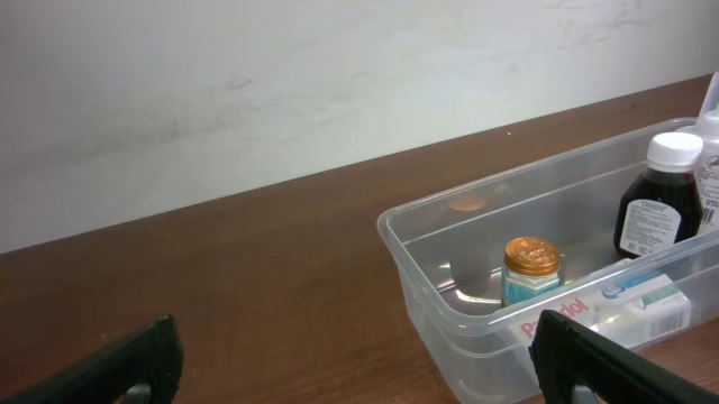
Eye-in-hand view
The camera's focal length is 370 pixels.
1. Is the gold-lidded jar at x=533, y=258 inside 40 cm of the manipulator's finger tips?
yep
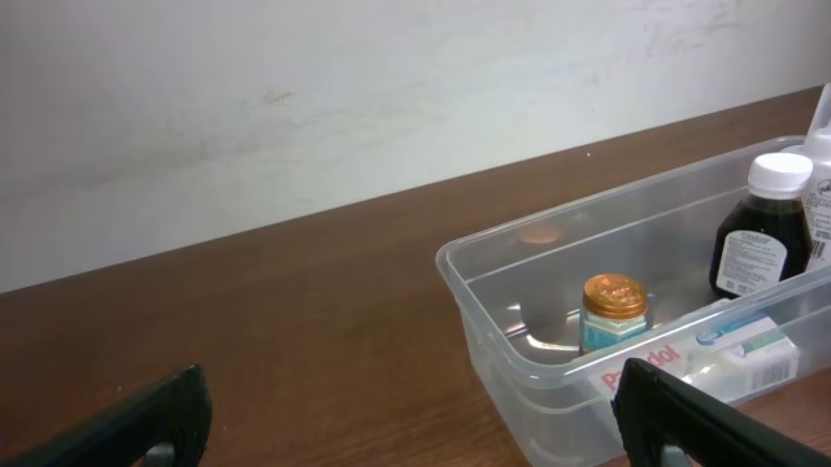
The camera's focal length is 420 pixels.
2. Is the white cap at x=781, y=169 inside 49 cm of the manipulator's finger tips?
yep
